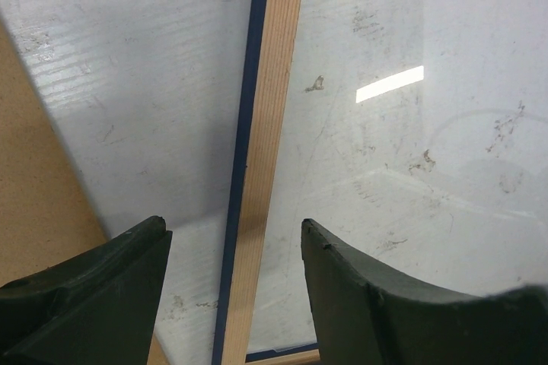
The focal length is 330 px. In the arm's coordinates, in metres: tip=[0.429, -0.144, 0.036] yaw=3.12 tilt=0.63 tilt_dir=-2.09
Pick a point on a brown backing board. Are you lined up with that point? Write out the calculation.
Brown backing board: pixel (9, 218)
Going straight down, the gripper lands at: (219, 204)
Gap right in the image ≈ -0.093 m
Gap up in the image ≈ 0.007 m (measured parallel to the ground, though from here the point appears below the landing spot)
Image right, in the arm's axes = (cos(yaw), sin(yaw)) = (cos(3.12), sin(3.12)) = (-1.000, 0.022)
Image up, in the arm's axes = (-sin(yaw), cos(yaw)) = (-0.022, -1.000)
Move = gap right × image right + gap up × image up = -0.093 × (-1.000, 0.022) + 0.007 × (-0.022, -1.000) = (0.093, -0.009) m
Target = tip + move = (0.429, -0.144) + (0.093, -0.009) = (0.522, -0.153) m
Length of the move = √(0.093² + (-0.009)²) = 0.093 m
Lined up (within 0.02 m)? 0.093 ≥ 0.02, so no
